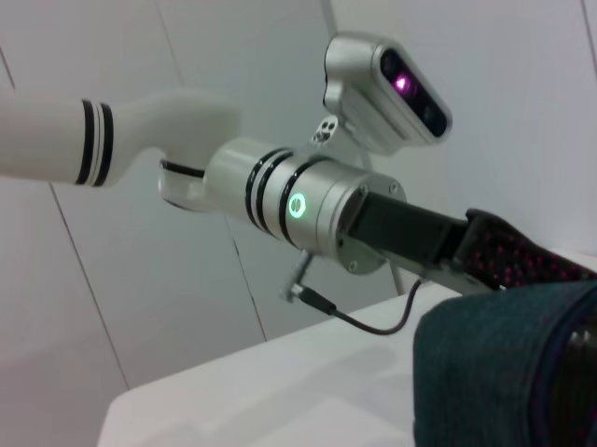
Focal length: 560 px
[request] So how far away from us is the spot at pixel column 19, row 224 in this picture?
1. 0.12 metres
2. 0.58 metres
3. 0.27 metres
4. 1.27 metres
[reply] 4
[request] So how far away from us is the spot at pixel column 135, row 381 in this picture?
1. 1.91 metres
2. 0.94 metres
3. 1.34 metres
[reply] 3
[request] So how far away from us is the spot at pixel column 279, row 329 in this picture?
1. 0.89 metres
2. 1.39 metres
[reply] 2
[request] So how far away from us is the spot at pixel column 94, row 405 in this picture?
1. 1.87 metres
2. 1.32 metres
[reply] 2
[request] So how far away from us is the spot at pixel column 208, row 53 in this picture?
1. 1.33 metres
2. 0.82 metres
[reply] 1
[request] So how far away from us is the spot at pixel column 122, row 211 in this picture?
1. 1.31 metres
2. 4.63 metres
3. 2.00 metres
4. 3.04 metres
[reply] 1
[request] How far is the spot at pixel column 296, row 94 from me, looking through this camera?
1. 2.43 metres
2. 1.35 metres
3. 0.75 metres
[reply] 2
